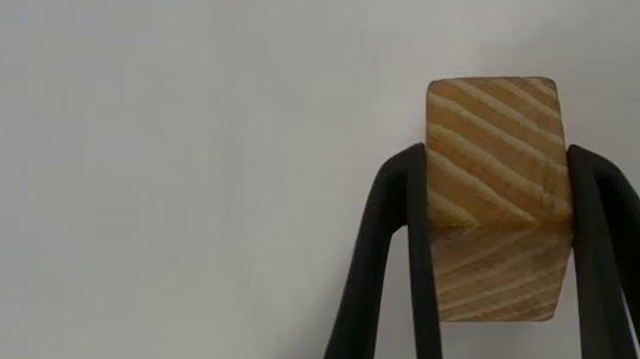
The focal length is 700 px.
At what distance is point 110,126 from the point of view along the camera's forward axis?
0.17m

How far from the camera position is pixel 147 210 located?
168mm

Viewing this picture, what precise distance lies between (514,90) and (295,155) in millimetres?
55

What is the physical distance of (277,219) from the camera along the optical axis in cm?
16.2

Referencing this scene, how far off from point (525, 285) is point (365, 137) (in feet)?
0.17

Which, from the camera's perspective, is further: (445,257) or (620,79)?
(620,79)

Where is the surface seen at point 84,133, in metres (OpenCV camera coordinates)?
(-0.052, -0.010, 0.170)

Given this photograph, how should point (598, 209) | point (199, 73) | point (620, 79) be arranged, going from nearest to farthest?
point (598, 209)
point (620, 79)
point (199, 73)

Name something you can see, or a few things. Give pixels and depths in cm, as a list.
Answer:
- wedge [495,196]: 11.5 cm

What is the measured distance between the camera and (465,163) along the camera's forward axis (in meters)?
0.12

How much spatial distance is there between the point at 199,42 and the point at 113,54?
0.065 ft

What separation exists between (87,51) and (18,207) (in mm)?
40

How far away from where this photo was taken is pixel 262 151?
6.35 inches

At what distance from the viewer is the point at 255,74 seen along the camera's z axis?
16.0 centimetres

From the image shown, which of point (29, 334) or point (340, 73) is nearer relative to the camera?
point (340, 73)

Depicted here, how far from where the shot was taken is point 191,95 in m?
0.16

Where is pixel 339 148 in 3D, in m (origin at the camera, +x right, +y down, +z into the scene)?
(0.005, -0.007, 0.158)

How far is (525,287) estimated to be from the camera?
126 mm
